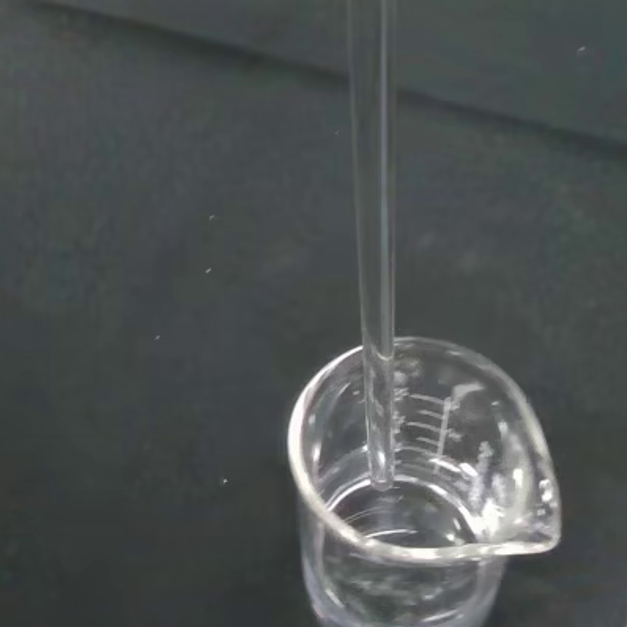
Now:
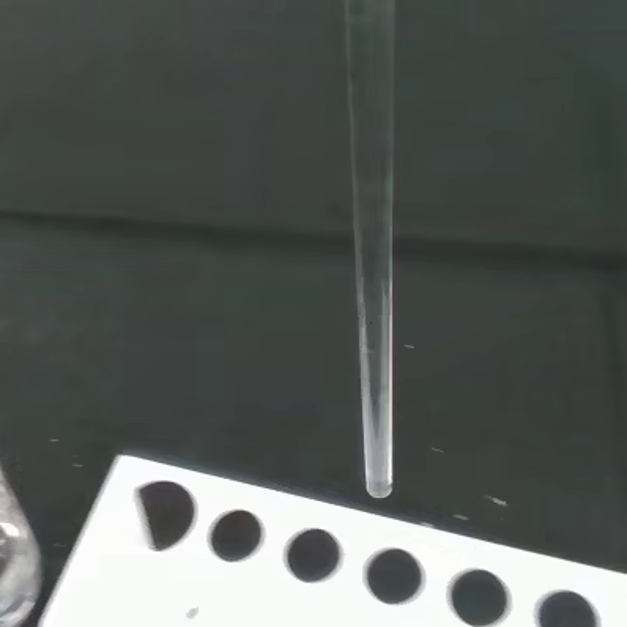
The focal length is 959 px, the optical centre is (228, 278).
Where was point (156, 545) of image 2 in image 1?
out of view
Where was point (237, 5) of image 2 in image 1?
out of view
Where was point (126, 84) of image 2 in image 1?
out of view
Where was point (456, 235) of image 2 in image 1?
out of view
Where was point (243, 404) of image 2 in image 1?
out of view
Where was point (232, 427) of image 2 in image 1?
out of view
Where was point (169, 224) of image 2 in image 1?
out of view
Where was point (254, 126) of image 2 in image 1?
out of view
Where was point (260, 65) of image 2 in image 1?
out of view
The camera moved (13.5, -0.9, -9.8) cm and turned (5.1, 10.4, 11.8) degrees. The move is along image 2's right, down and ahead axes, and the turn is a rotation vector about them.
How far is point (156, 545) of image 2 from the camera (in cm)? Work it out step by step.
Same point in image 1: out of view, so can't triangulate
Estimated depth ≈ 37.3 cm
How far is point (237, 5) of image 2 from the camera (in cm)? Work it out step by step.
Same point in image 1: out of view, so can't triangulate
Estimated depth ≈ 74.0 cm
